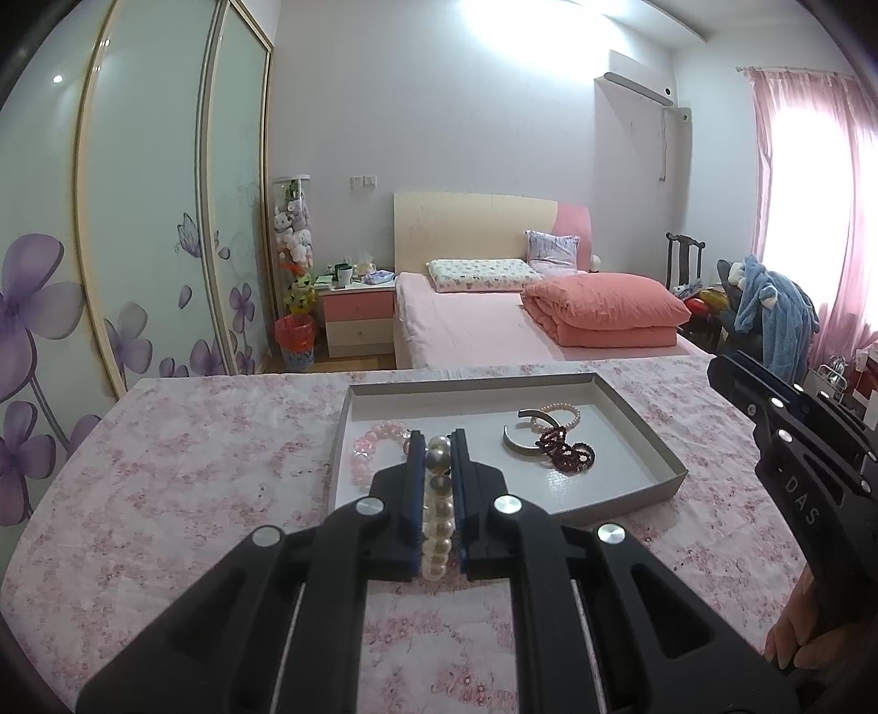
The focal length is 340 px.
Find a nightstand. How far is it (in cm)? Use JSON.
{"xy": [358, 313], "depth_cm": 201.9}
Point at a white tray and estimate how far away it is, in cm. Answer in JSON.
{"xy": [635, 472], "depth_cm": 30.0}
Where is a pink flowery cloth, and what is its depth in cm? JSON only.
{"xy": [190, 464], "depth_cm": 28.7}
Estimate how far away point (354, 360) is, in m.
2.096
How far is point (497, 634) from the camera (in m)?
0.168
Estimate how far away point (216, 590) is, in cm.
4.4
